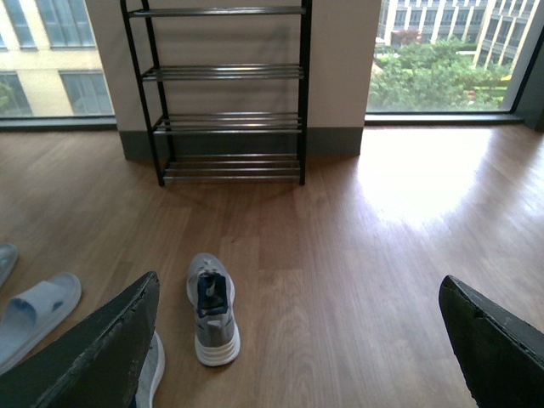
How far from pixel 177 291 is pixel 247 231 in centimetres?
26.6

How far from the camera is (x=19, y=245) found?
907mm

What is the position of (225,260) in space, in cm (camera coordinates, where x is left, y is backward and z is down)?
(11.6, -84.7, 13.1)

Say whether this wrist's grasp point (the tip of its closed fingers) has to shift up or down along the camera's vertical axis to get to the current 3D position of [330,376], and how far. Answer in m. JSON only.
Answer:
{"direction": "down", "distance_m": 0.278}

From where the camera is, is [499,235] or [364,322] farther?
[499,235]

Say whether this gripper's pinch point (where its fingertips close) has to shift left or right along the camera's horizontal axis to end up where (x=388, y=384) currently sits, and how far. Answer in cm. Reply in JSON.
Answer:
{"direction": "right", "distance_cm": 19.4}

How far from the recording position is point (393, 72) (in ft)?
5.349

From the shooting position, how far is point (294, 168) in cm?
125.5

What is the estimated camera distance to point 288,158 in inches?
52.22

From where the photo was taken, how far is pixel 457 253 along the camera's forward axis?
0.860 m

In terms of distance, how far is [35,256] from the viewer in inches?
34.28

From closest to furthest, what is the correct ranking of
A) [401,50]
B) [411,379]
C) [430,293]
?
[411,379] → [430,293] → [401,50]

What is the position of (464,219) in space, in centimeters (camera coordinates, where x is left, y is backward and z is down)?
(-56.2, -98.3, 3.4)

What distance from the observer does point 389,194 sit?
1.109 metres

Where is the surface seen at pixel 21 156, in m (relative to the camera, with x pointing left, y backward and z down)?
(1.045, -1.398, -0.214)

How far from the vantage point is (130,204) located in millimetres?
1074

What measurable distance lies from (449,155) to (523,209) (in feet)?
1.335

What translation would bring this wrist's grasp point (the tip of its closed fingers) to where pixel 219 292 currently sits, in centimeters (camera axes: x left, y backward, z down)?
(10.2, -50.4, 12.9)

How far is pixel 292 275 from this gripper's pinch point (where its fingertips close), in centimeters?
71.5

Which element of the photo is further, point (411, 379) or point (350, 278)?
point (350, 278)

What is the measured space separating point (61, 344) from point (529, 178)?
147.3 cm

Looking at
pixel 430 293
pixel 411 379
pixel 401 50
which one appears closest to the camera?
pixel 411 379

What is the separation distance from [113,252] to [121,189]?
0.352 metres

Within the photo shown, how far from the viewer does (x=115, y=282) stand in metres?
0.785

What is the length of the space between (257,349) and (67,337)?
24.63 inches

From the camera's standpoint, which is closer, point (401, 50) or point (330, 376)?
point (330, 376)

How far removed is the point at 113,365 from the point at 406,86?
1839 millimetres
